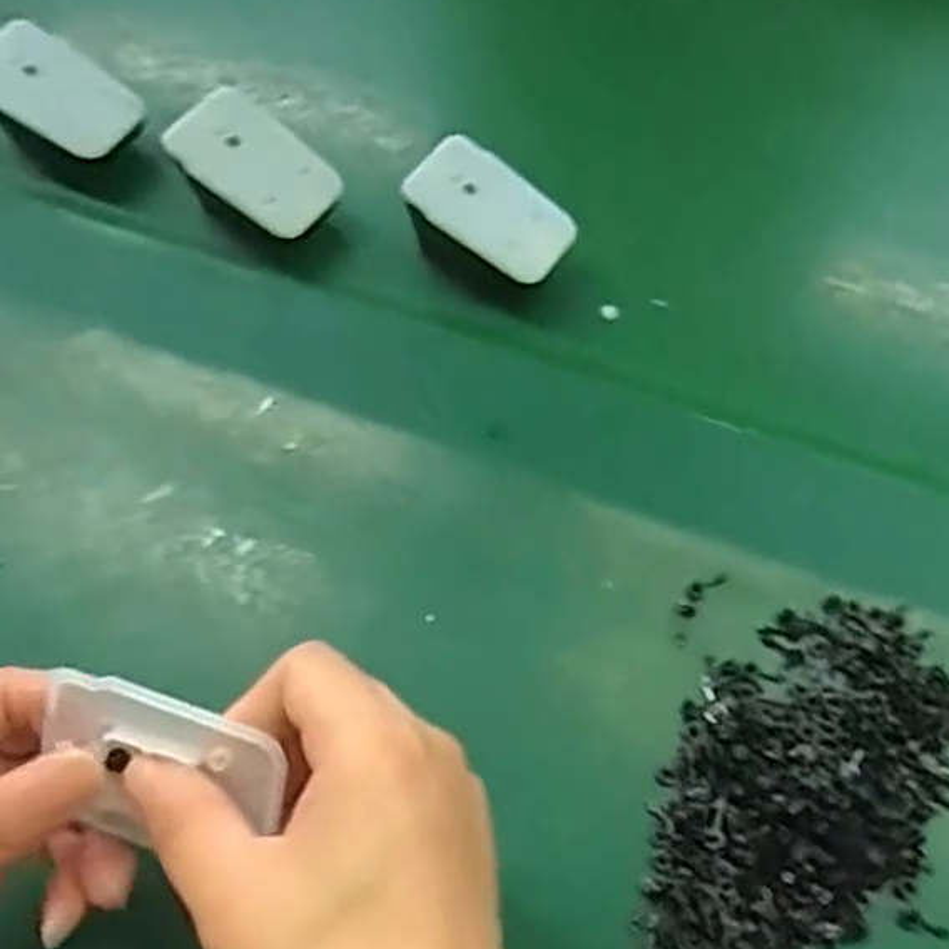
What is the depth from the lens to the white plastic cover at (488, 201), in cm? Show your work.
Edges: (423, 159), (557, 264)
Actual size parallel to the image plane ≈ 7.2 cm
Size in the image = √((557 − 423)² + (264 − 159)²) = 170 px
Focal length ≈ 990 px
Distance from the camera = focal length × actual size / size in the image = 990 × 7.2 / 170 = 41.9 cm
